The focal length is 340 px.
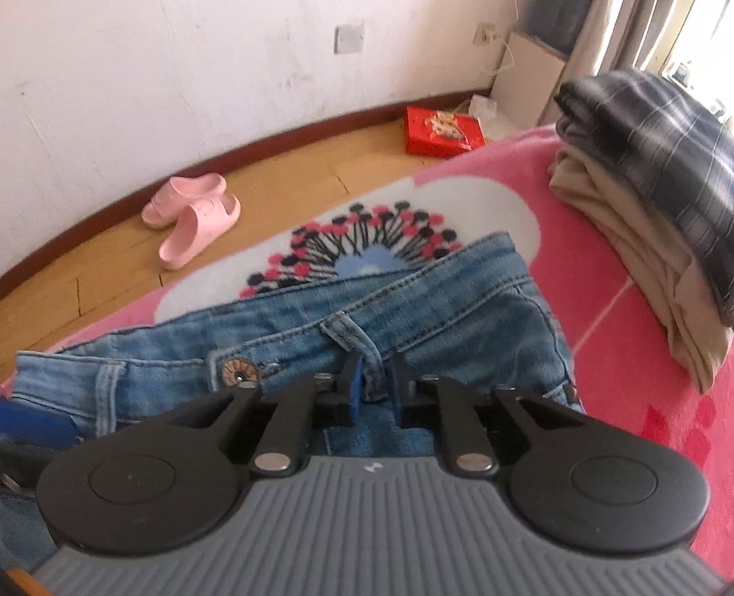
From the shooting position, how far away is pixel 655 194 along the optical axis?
17.6 centimetres

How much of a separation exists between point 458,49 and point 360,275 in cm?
113.5

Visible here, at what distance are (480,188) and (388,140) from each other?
34.30 inches

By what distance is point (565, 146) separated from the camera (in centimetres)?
24.2

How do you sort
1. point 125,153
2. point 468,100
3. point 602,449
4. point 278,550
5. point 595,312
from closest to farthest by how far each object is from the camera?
point 278,550 → point 602,449 → point 595,312 → point 125,153 → point 468,100

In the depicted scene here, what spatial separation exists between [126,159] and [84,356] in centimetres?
79.8

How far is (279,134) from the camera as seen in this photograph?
2.943 feet

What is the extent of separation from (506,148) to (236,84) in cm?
73.7

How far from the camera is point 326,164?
0.95 metres

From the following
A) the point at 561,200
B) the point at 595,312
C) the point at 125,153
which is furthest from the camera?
the point at 125,153

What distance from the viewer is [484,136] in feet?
3.50

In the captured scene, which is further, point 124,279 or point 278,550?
point 124,279

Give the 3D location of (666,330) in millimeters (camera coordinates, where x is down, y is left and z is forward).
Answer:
(30, -235, 202)

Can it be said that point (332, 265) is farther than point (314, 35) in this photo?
No

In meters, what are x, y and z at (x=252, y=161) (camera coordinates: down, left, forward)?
(-0.389, 0.362, 0.912)

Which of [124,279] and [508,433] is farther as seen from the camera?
[124,279]

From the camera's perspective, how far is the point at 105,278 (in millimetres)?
713

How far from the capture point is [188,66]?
0.58m

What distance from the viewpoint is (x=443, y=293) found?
178mm

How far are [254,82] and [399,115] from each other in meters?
0.53

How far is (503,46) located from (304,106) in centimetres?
79.3

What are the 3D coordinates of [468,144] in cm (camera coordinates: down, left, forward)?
(-46.3, -28.8, 96.6)

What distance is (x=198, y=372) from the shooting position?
0.524ft
